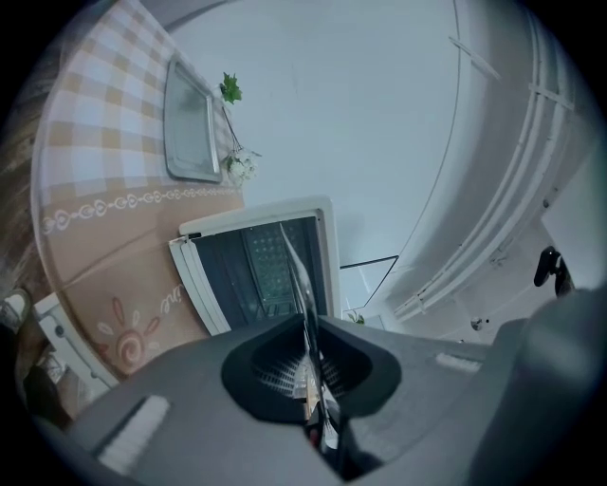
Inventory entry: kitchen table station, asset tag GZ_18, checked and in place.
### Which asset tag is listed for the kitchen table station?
The asset tag listed is GZ_18.

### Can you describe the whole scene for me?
A fisheye view shows a table with a patterned cloth against a plain pale wall. On the table are a rectangular tray, a white boxy appliance with a dark interior, and a bit of greenery with white flowers. The grey and black gripper fills the lower part of the view, and pale pipes run along the right side.

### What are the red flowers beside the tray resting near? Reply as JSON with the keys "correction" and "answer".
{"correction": "The flowers are white, not red", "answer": "They are by the wall at the edge of the table"}

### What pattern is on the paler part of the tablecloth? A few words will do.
Beige and white checks

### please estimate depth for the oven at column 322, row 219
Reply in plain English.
Looking through the camera, the oven at column 322, row 219 is about 0.200m away.

